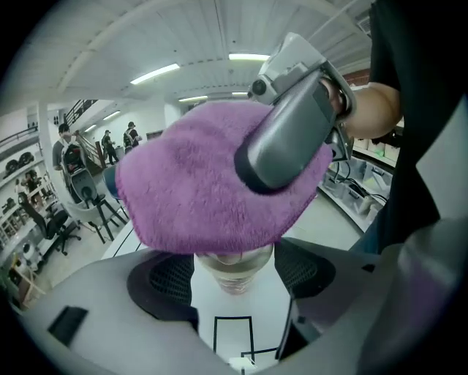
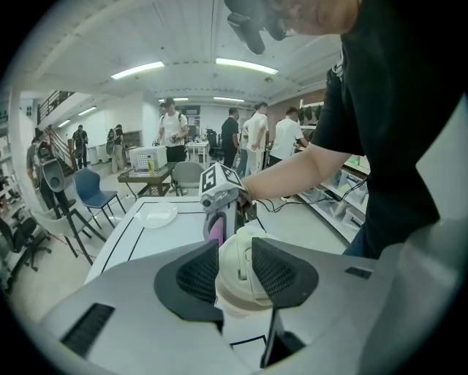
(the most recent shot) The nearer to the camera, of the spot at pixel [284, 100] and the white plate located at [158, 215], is the white plate located at [158, 215].
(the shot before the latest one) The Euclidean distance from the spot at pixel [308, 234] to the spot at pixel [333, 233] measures 0.40 m.
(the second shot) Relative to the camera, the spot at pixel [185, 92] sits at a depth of 3.73 m.
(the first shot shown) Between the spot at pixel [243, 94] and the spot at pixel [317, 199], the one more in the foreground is the spot at pixel [317, 199].
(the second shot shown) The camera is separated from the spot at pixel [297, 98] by 2.75 m.
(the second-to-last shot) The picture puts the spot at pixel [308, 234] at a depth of 1.23 m.
